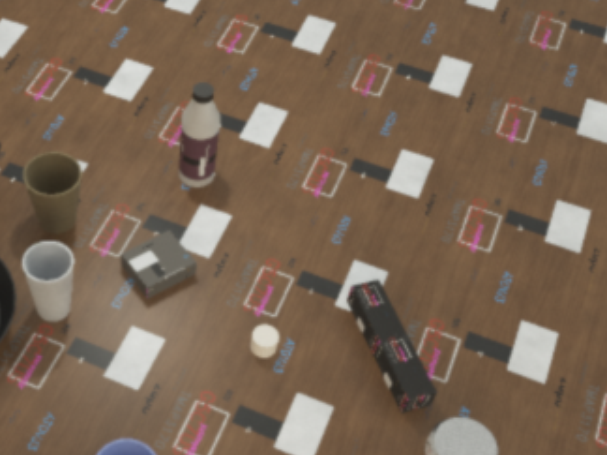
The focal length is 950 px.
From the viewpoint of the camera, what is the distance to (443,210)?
4.940 ft

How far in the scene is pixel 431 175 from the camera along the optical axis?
154.9cm

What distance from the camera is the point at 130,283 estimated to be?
52.65 inches

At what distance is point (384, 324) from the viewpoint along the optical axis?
131.1 centimetres

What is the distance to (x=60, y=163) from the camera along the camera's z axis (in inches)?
53.25

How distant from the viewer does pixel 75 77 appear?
158.3 cm
